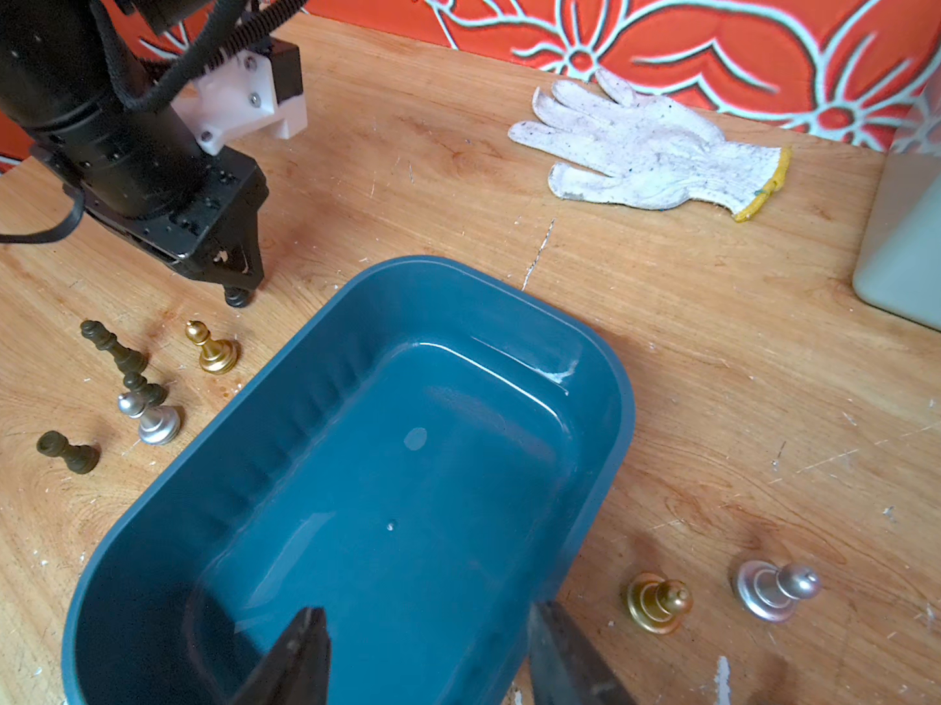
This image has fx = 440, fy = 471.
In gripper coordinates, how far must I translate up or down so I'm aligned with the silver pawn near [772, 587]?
down by 0.081 m

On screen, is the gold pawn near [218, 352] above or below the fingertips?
above

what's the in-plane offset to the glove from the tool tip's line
right by 0.186 m, up by 0.081 m

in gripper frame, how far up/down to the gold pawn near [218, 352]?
down by 0.034 m

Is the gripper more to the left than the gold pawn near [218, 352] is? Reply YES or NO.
NO

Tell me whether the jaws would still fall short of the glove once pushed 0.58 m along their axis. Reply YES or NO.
NO

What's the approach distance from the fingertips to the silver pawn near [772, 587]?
0.078 m

